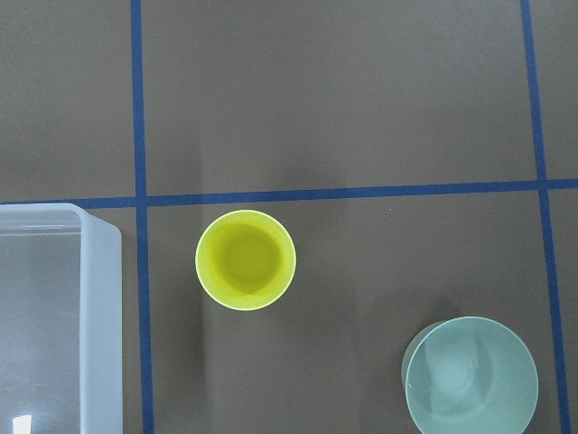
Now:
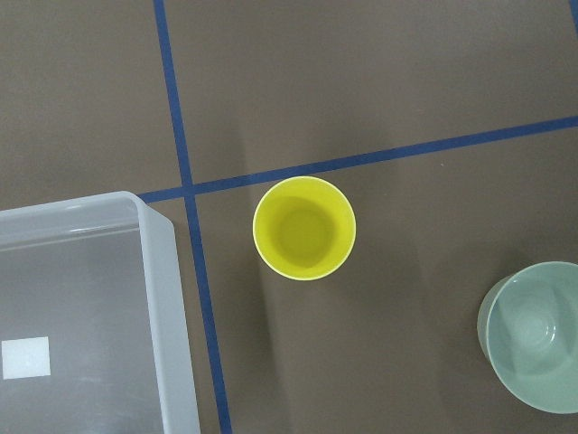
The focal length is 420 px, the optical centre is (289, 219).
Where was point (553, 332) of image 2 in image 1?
[470, 379]
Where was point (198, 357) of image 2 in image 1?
[129, 367]
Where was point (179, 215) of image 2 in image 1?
[128, 225]
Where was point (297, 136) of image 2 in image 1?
[256, 163]
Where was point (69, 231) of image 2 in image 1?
[13, 227]
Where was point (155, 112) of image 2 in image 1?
[118, 119]
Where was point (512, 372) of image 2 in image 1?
[428, 411]
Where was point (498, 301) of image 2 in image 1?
[423, 344]
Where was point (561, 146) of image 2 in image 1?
[501, 207]
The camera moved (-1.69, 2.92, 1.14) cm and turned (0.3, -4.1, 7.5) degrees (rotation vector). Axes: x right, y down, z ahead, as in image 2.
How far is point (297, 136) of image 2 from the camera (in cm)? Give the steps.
In image 1: (256, 163)
Lens distortion: small
Corrected for the turn = (256, 163) rotated by (-0.3, 4.1, -7.5) degrees = (279, 168)
Parallax in y = 168 − 136 = 32 px
Pixels from centre = 168 − 219 = -51 px
Depth = (focal length × move down − pixels from centre × move ahead) ÷ parallax = (420 × 2.92 − (-51) × 1.14) ÷ 32 = (1226.4 − (-58.14)) ÷ 32 = 1284.54 ÷ 32 = 40.1 cm
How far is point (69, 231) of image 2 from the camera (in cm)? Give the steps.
In image 1: (13, 227)
Lens distortion: small
Corrected for the turn = (13, 227) rotated by (-0.3, 4.1, -7.5) degrees = (57, 261)
Parallax in y = 261 − 231 = 30 px
Pixels from centre = 261 − 219 = 42 px
Depth = (focal length × move down − pixels from centre × move ahead) ÷ parallax = (420 × 2.92 − 42 × 1.14) ÷ 30 = (1226.4 − 47.88) ÷ 30 = 1178.52 ÷ 30 = 39.3 cm
